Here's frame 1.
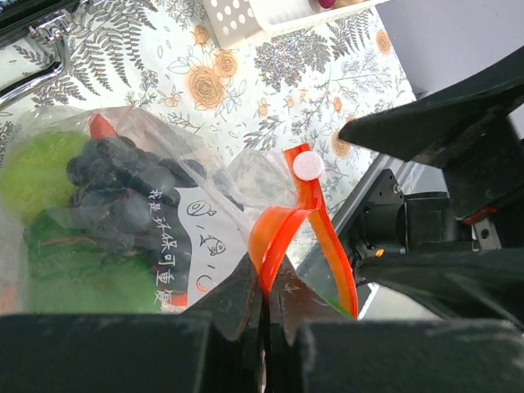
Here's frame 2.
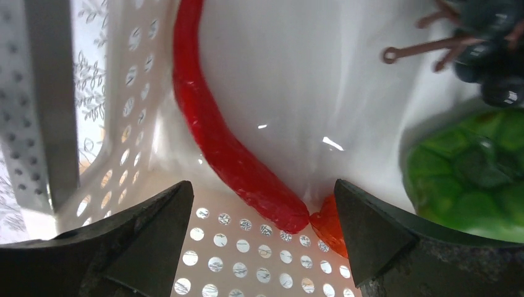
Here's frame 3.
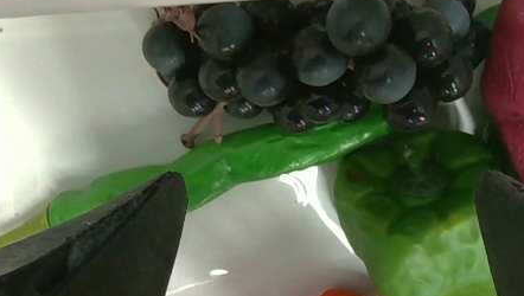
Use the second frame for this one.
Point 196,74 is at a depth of 5.2 in.
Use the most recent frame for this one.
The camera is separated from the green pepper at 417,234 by 7.0 in.
